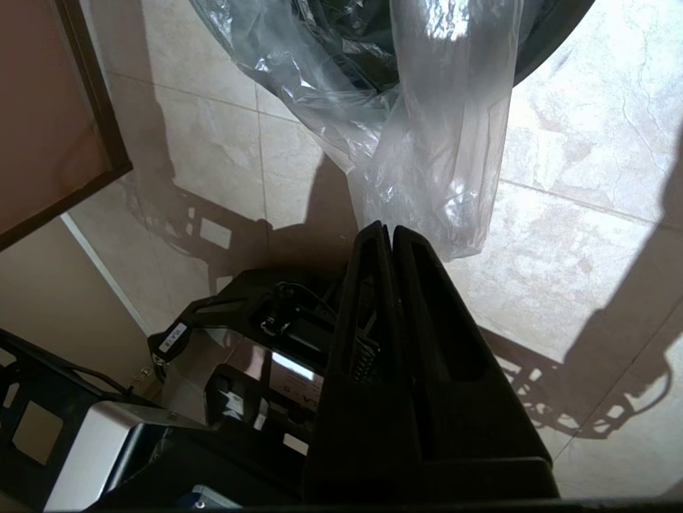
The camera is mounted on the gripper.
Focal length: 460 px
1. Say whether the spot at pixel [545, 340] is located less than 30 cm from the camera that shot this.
nope
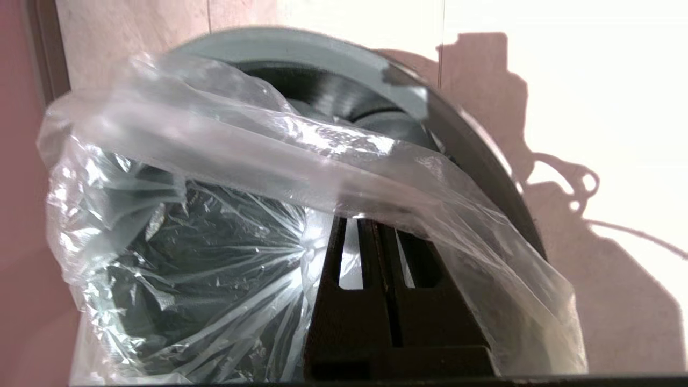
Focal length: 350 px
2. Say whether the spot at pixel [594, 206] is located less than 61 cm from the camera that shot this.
yep
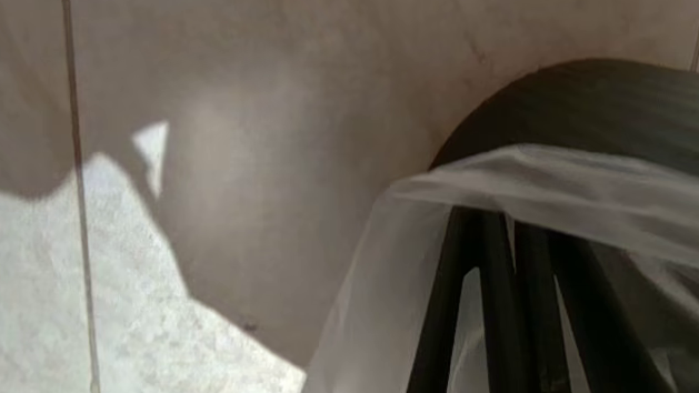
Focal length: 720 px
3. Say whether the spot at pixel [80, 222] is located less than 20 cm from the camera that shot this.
nope
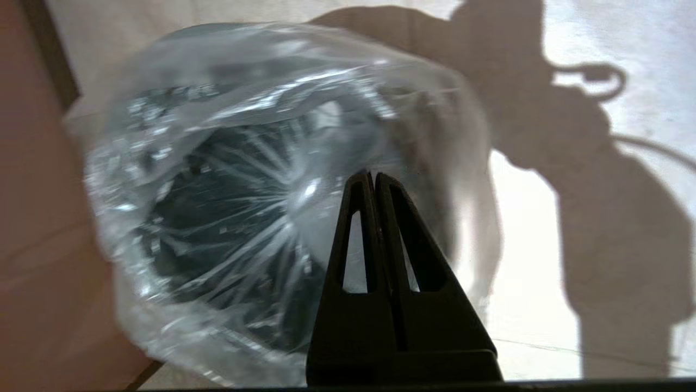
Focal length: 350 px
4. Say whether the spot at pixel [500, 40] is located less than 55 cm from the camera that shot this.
yep
